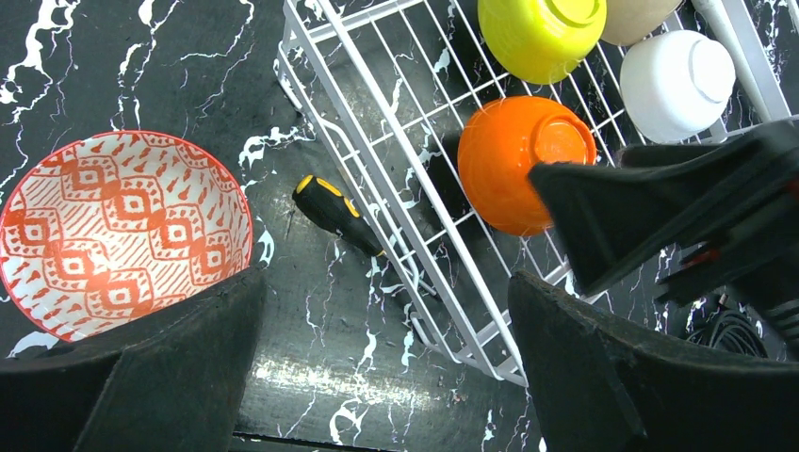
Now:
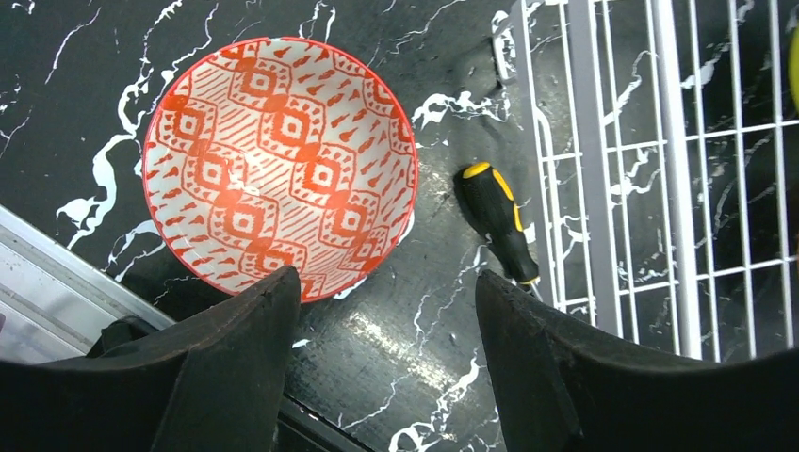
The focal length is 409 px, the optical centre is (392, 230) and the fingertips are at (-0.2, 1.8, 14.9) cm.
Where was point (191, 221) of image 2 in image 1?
[69, 310]
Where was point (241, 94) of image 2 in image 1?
[75, 192]
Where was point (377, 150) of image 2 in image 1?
[212, 196]
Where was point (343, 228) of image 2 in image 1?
[210, 267]
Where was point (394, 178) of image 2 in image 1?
[232, 212]
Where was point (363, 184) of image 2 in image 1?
[213, 226]
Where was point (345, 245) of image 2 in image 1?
[216, 279]
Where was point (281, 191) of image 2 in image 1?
[145, 259]
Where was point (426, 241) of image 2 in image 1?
[290, 254]
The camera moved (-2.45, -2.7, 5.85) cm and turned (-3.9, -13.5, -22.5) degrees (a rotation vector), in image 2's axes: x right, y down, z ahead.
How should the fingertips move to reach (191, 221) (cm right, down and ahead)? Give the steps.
Same point in image 1: (69, 310)
Lens distortion: small
With the camera's turn undone = (69, 310) rotated by (3.9, 13.5, 22.5) degrees = (202, 179)
Disparity in y = 179 − 221 = -42 px
Pixels from centre = 179 − 230 = -51 px
Depth = (focal length × move down − pixels from centre × move ahead) ÷ disparity = (409 × (-2.7) − (-51) × 5.85) ÷ (-42) = (-1104.3 − (-298.35)) ÷ (-42) = -805.95 ÷ (-42) = 19.2 cm
Right of the camera = (x − centre x) × depth ÷ focal length = (191 − 392) × 19.2 ÷ 409 = -9.4 cm
Down from the camera = (y − centre y) × depth ÷ focal length = (221 − 230) × 19.2 ÷ 409 = -0.4 cm
Offset = (right, down, depth) − fingertips = (-9.4, -0.4, 19.2) − (-0.2, 1.8, 14.9) = (-9.2, -2.2, 4.3) cm
Between the fingers? no
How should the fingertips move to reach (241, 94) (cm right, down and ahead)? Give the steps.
Same point in image 1: (75, 192)
Lens distortion: small, but the shift is too small to rely on once the turn is undone
Estimated depth ≈ 19.8 cm
Right of the camera = (x − centre x) × depth ÷ focal length = (241 − 392) × 19.8 ÷ 409 = -7.3 cm
Down from the camera = (y − centre y) × depth ÷ focal length = (94 − 230) × 19.8 ÷ 409 = -6.6 cm
Offset = (right, down, depth) − fingertips = (-7.3, -6.6, 19.8) − (-0.2, 1.8, 14.9) = (-7.1, -8.4, 4.9) cm
Between the fingers? no
